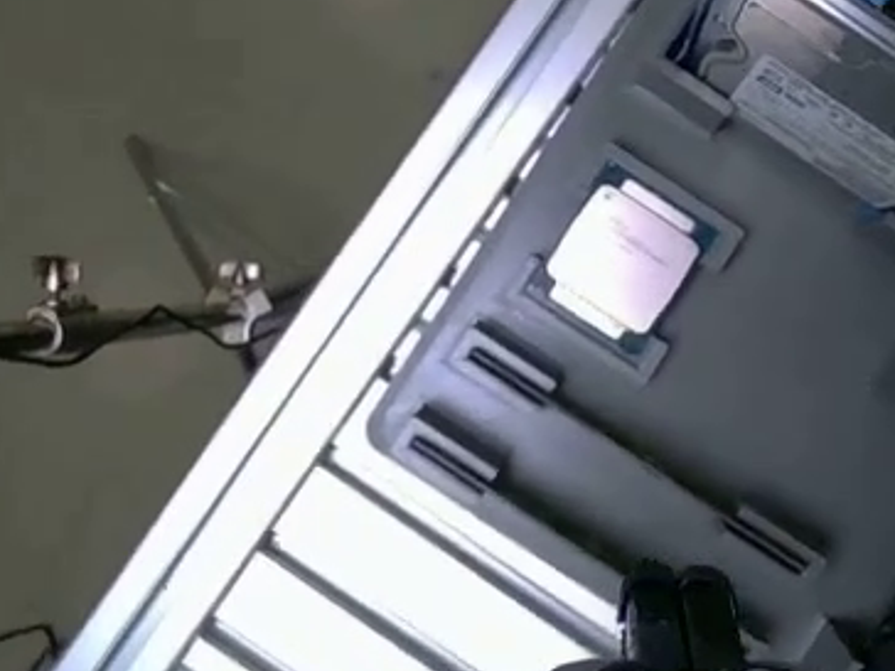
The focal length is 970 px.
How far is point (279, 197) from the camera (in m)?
1.207
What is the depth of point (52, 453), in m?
1.217
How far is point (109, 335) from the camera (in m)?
0.568
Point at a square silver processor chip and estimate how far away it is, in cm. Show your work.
Pixel: (620, 266)
Opposite edges: (582, 321), (662, 200)
Size in the image = √((662 − 582)² + (321 − 200)²) = 145 px
Real size ≈ 4.9 cm
Depth = focal length × real size ÷ size in the image = 970 × 4.9 ÷ 145 = 32.8 cm
